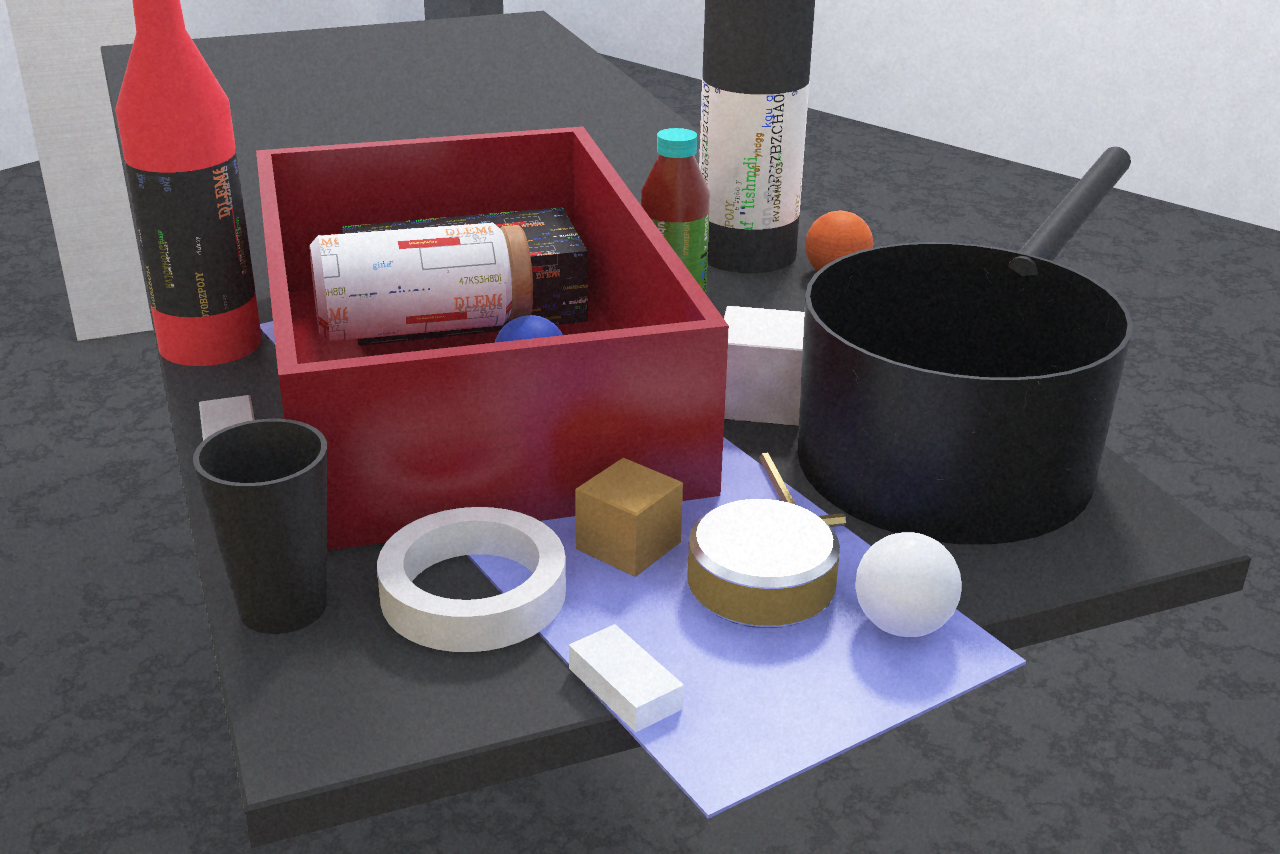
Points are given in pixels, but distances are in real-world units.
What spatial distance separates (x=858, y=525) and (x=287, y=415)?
1.145 feet

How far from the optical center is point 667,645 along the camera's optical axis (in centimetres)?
75.9

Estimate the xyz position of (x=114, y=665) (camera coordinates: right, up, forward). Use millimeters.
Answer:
(-669, -303, 1781)

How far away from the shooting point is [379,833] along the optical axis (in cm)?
154.2

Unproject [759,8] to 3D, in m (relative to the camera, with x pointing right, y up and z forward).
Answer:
(0.092, 0.323, 1.082)

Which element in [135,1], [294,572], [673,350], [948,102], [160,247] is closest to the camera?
[294,572]

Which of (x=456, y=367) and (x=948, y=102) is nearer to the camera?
(x=456, y=367)

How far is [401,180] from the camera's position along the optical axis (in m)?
1.116

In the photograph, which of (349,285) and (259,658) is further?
(349,285)

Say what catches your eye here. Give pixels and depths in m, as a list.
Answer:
- can (763, 563): 0.766 m
- ball (836, 237): 1.150 m

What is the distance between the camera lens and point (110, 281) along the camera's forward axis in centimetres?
252.5

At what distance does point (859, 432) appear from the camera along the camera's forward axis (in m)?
0.843

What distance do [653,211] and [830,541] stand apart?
369 millimetres

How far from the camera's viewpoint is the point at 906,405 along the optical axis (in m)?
0.813

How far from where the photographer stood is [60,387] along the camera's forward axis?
7.908ft

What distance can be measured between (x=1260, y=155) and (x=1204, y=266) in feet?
1.136

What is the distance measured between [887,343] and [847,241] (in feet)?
0.606

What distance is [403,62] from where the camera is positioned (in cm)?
173.5
